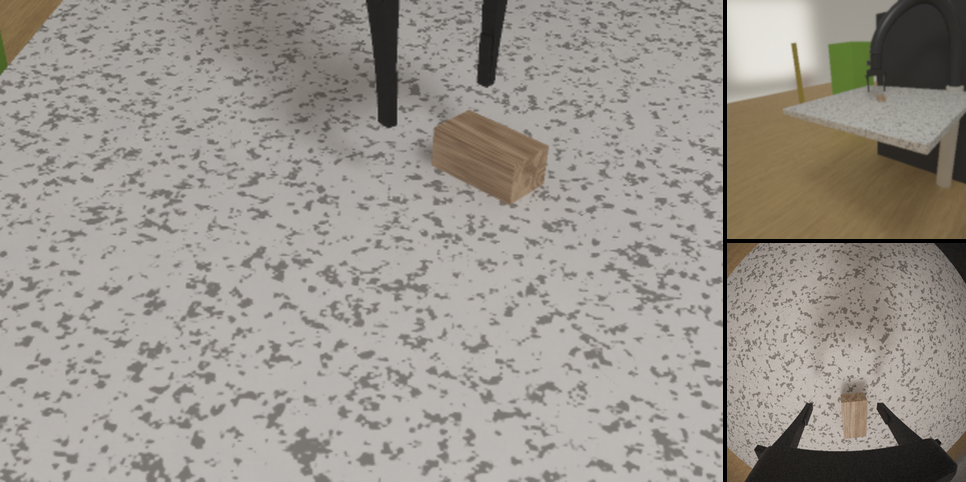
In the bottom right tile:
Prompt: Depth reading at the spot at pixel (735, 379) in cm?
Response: From where the picture was taken, the spot at pixel (735, 379) is about 16.3 centimeters away.

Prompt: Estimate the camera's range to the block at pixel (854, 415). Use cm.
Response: From the viewpoint of this photo, the block at pixel (854, 415) is 15.7 centimeters away.

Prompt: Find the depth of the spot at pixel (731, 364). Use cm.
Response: In camera coordinates, the spot at pixel (731, 364) has a depth of 15.8 centimeters.

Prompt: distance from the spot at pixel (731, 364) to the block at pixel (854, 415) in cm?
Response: The Euclidean distance from the spot at pixel (731, 364) to the block at pixel (854, 415) measures 22.1 centimeters.

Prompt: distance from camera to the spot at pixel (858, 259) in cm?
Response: The spot at pixel (858, 259) is at a depth of 15.1 centimeters.

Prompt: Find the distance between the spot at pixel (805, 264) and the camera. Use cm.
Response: The distance from the camera to the spot at pixel (805, 264) is 14.6 centimeters.

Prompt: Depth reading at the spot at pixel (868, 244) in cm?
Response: The photo places the spot at pixel (868, 244) at a depth of 14.7 centimeters.

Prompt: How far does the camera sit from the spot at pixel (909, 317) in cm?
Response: The distance from the camera to the spot at pixel (909, 317) is 17.1 centimeters.

